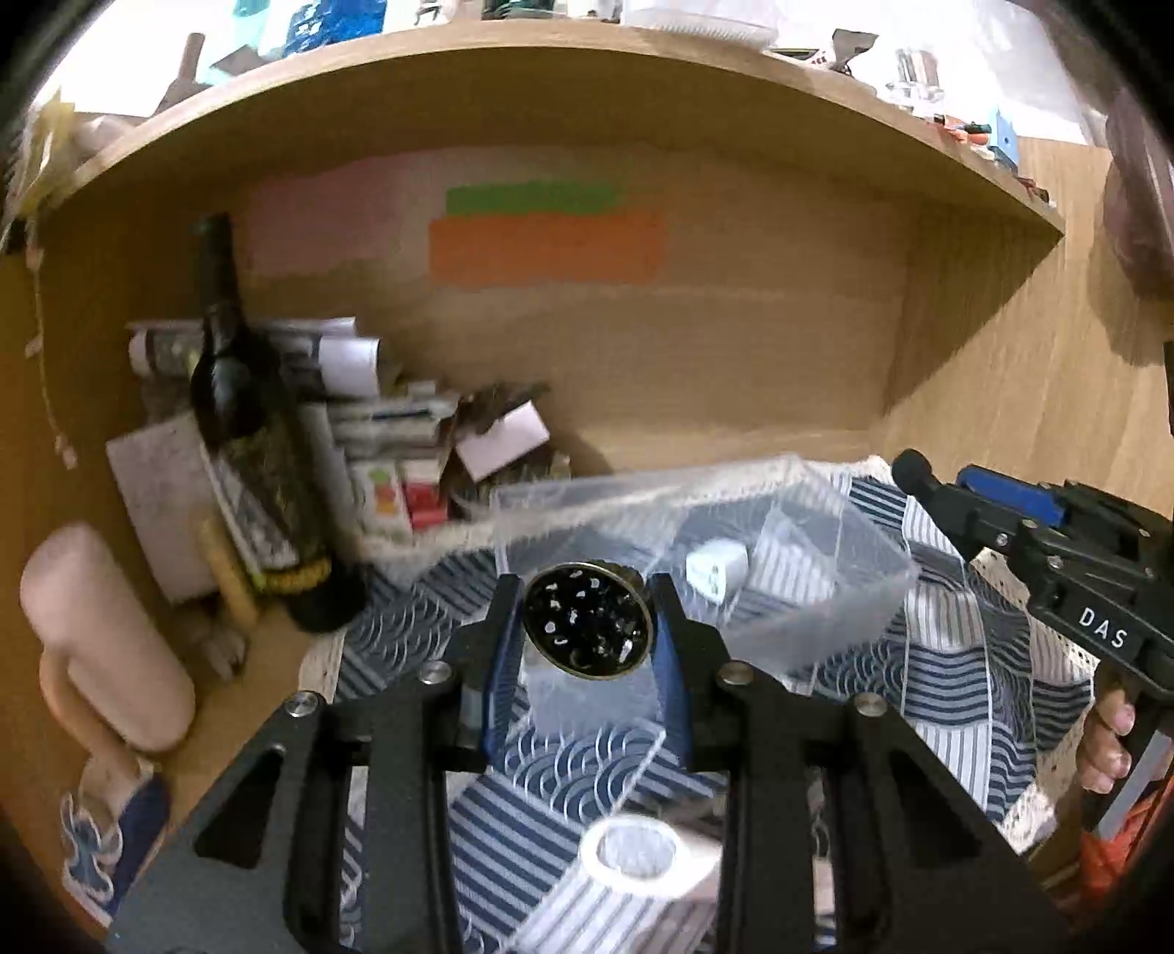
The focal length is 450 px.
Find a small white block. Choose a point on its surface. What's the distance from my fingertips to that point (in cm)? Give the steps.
Where the fingertips would meet: at (585, 593), depth ≈ 13.1 cm
Small white block: at (716, 569), depth ≈ 29.7 cm
Forward = object depth - fingertip depth = 29.7 - 13.1 = 16.6 cm
Right of the fingertips ≈ 9.0 cm
Down from the fingertips ≈ 3.0 cm
Distance = sqrt(forward^2 + right^2 + down^2) = sqrt(16.6^2 + 9.0^2 + 3.0^2) = 19.1 cm
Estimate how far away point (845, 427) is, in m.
0.483
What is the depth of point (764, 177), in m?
0.328
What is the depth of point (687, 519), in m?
0.390
